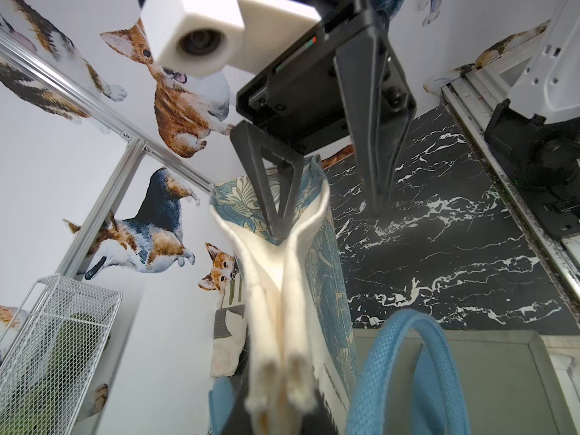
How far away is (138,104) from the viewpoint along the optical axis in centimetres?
64.9

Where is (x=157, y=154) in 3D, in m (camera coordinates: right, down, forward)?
(-0.418, -0.186, 0.746)

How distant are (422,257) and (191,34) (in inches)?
19.19

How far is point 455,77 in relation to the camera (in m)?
0.592

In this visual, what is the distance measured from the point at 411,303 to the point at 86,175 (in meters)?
0.774

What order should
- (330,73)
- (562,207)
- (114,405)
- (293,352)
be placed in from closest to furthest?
(293,352) → (330,73) → (562,207) → (114,405)

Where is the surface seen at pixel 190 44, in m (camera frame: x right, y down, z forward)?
(-0.045, -0.073, 0.106)

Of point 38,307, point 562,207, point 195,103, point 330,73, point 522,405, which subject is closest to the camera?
point 330,73

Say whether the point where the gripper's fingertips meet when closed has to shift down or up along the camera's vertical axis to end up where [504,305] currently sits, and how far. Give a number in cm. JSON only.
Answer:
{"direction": "down", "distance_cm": 7.1}

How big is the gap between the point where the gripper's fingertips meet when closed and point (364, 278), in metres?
0.458

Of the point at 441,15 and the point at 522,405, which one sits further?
the point at 441,15

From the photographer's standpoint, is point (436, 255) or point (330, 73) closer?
point (330, 73)

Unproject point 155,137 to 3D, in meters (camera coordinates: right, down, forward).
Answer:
(-0.415, -0.230, 0.728)

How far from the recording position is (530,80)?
0.295m

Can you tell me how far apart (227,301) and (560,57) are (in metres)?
0.770

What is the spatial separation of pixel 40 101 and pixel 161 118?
0.264 metres

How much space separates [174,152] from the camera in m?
0.770

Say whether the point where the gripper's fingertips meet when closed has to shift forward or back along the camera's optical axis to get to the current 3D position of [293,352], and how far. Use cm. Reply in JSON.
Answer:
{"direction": "back", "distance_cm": 3.0}

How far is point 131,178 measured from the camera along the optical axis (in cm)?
67.4

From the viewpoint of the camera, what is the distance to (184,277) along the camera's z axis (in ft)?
2.287

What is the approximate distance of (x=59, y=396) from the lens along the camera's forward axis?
1.162 feet

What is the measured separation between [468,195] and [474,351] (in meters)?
0.258

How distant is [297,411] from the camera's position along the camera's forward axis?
63 mm

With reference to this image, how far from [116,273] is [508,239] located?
784mm

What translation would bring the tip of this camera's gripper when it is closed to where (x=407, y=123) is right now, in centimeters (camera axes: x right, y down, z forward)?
(7.3, -10.1, 4.9)

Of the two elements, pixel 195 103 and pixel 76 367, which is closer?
pixel 76 367

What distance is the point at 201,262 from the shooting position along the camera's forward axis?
756mm
